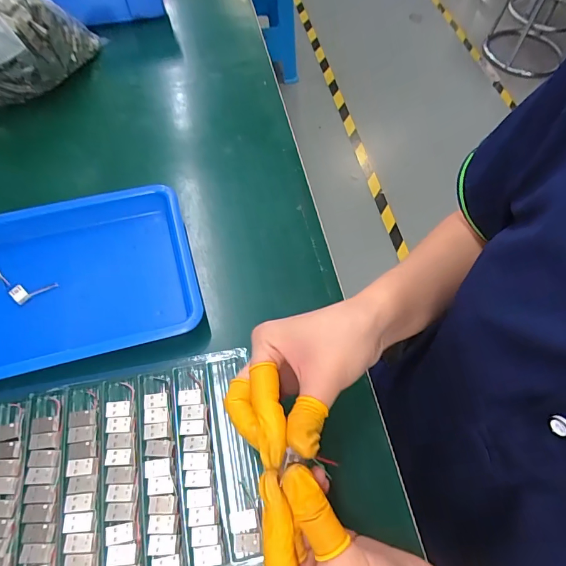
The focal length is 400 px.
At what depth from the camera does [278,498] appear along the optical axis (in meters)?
0.199

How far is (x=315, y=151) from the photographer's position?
1735 millimetres

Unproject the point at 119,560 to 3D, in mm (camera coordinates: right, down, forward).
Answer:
(-110, 187, 256)

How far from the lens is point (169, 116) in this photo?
1.733 feet

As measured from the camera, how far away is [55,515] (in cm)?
26.9

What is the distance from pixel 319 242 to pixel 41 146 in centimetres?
41.0

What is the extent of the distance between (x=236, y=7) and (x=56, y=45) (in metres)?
0.290

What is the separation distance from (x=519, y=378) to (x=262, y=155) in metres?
0.383

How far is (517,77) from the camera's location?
189.7 centimetres

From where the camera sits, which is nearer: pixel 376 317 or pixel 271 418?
pixel 271 418

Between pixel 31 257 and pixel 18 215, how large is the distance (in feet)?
0.137

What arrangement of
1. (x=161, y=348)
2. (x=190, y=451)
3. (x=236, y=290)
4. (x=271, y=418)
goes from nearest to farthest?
(x=271, y=418) → (x=190, y=451) → (x=161, y=348) → (x=236, y=290)

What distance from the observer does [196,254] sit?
399mm

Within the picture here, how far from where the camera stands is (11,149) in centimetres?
53.6

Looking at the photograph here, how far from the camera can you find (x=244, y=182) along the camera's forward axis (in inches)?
18.69

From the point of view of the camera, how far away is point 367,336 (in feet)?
0.815

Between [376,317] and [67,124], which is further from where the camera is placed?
[67,124]

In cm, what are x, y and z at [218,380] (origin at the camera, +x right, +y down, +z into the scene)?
(-5.4, 8.2, 32.8)

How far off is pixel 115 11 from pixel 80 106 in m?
0.175

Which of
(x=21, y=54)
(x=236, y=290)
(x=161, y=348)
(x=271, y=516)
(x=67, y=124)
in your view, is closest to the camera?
(x=271, y=516)

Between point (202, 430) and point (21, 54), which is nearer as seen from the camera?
point (202, 430)

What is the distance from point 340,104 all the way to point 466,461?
175.4cm

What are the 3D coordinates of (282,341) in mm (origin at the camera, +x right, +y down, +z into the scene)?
(0, 37, 246)
